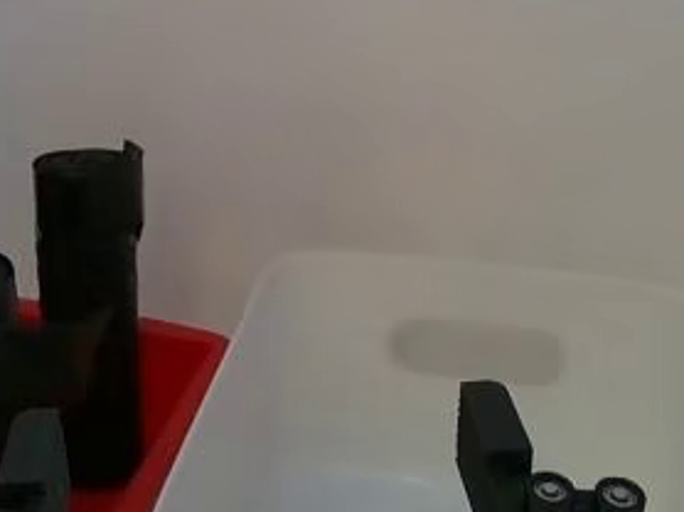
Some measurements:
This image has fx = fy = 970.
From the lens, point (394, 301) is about 47 centimetres away.
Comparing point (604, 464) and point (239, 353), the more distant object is point (604, 464).
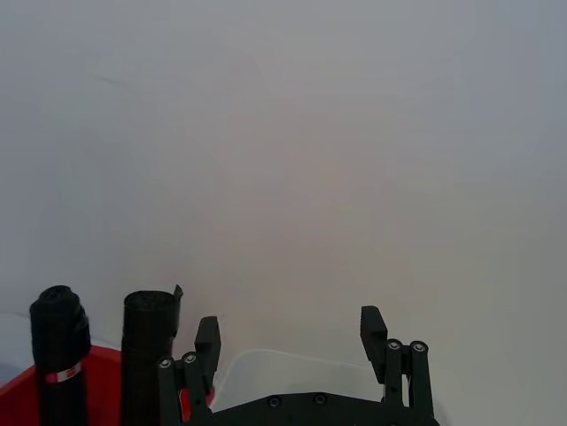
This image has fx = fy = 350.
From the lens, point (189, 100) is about 38 centimetres away.
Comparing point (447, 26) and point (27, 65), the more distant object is point (27, 65).
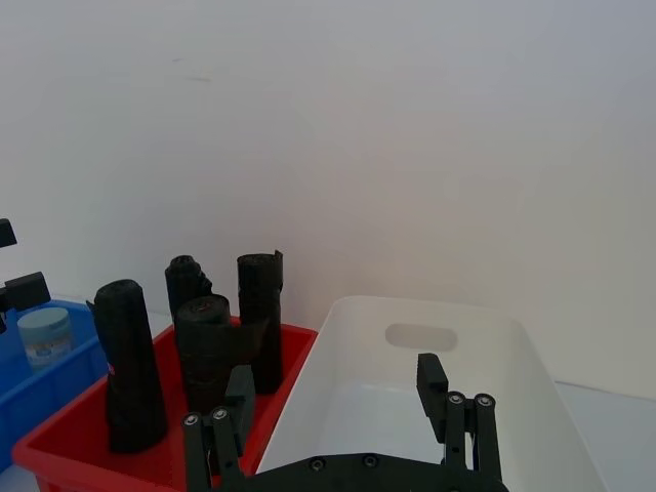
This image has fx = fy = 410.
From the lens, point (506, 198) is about 45 centimetres away.
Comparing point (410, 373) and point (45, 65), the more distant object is point (45, 65).
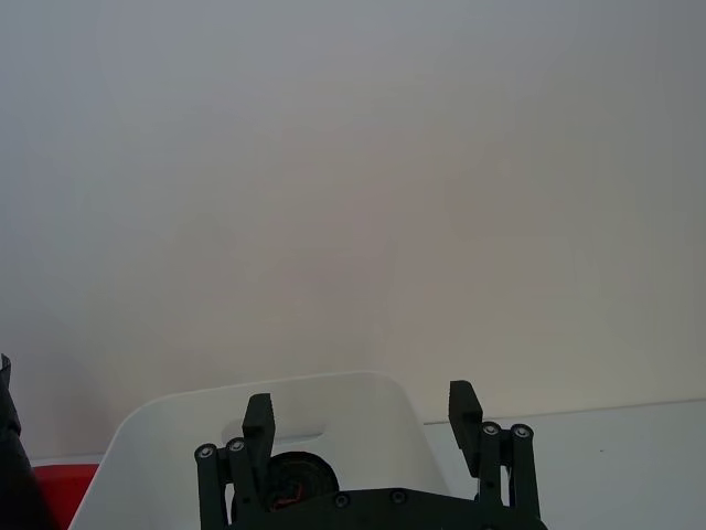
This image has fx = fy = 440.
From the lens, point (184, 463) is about 32 centimetres away.
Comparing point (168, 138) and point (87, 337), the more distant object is point (87, 337).
